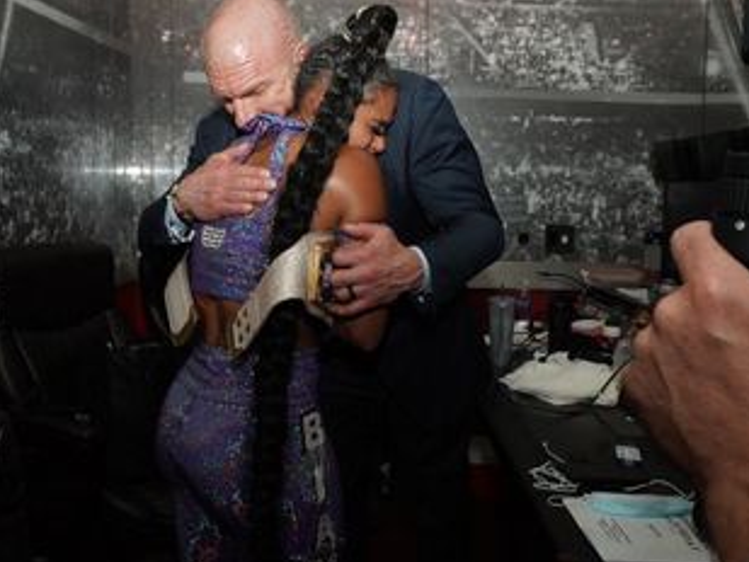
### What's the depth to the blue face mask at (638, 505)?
I'd say 57.6 in.

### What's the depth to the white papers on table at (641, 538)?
I'd say 53.6 in.

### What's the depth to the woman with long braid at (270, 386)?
I'd say 59.6 in.

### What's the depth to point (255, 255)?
I'd say 59.8 in.

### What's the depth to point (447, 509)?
I'd say 78.0 in.

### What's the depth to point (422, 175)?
I'd say 73.2 in.

